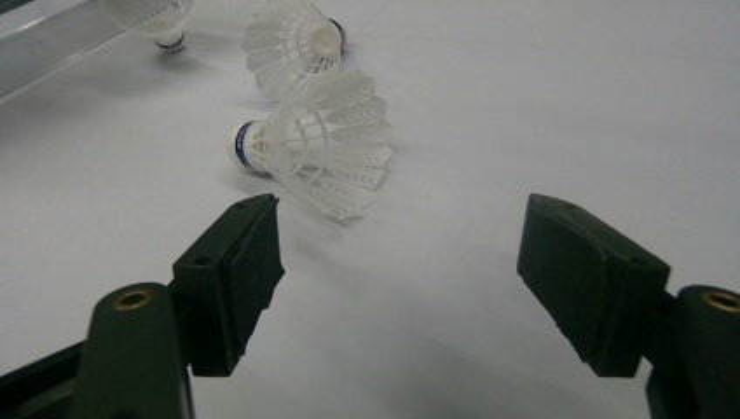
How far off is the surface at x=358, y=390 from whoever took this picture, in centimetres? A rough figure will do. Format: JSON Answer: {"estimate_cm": 12}
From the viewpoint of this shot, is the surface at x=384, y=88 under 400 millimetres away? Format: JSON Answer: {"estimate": true}
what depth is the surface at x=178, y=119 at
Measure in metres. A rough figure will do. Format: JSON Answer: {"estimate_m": 0.25}
